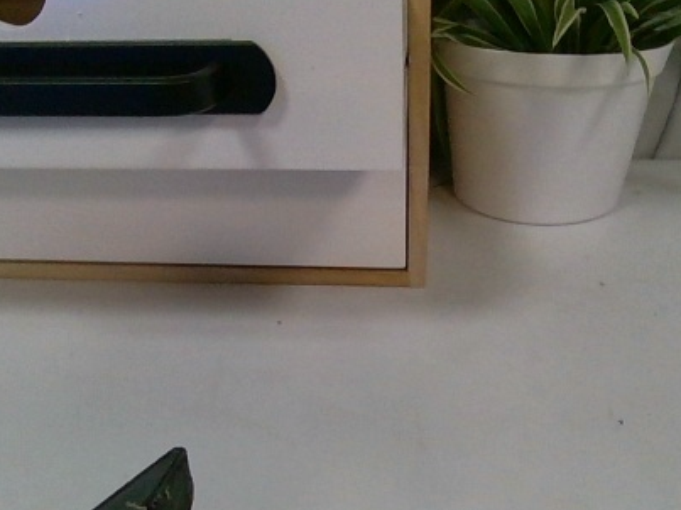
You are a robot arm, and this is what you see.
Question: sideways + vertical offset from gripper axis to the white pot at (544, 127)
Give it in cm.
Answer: 9.5 centimeters right and 5.4 centimeters down

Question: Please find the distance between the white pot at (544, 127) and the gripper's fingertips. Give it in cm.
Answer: 41.9 centimeters

